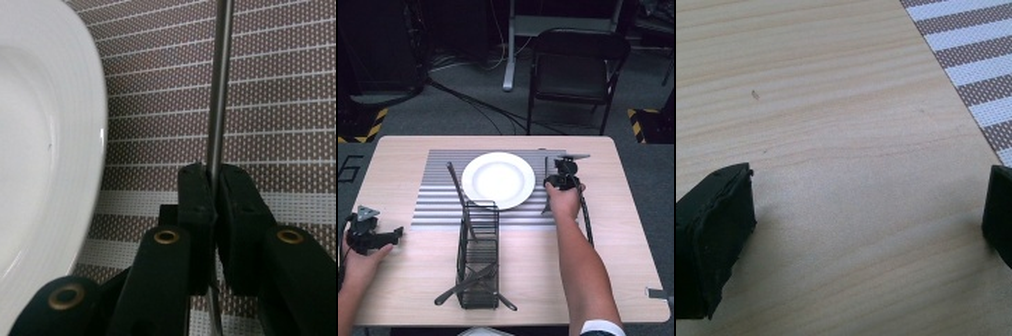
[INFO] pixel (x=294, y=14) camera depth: 13 centimeters
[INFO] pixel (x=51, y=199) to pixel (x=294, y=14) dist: 13 centimeters
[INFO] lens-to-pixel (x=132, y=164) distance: 14 centimeters
